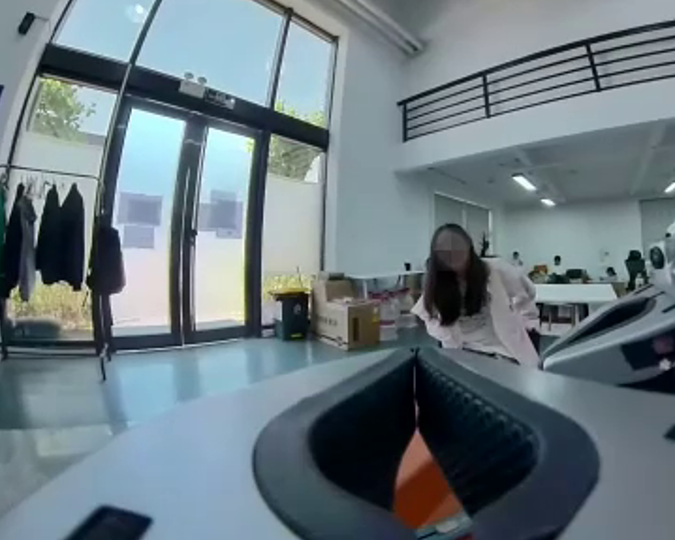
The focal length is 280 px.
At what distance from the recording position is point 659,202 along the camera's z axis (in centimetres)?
376.8

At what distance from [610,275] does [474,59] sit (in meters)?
5.80

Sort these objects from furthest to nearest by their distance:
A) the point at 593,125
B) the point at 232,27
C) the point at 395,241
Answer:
the point at 395,241, the point at 232,27, the point at 593,125

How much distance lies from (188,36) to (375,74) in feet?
8.67

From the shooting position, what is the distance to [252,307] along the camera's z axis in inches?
130.94

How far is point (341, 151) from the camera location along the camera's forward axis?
3.51 metres

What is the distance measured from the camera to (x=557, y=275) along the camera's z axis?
556.3cm

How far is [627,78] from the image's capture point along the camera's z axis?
1.59 m

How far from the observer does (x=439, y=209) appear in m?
5.01

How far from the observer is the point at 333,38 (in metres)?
3.48

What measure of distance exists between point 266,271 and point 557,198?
19.748 feet

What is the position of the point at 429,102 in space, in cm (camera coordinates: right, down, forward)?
(130.3, -252.4, 362.7)

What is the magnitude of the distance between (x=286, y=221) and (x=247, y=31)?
8.025 ft

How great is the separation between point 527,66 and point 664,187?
14.224ft

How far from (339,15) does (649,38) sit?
4.18 meters

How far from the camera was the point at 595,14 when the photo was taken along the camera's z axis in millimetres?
1595

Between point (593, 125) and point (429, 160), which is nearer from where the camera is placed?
point (593, 125)

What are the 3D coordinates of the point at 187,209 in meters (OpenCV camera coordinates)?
(-1.541, -0.555, 2.813)

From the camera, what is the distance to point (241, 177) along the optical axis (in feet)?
10.25

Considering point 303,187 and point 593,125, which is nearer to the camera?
point 593,125

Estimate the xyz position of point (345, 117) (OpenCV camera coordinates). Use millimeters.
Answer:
(28, -2019, 3477)

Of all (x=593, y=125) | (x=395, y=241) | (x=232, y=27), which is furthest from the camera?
(x=395, y=241)

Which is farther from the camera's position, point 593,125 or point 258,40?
point 258,40
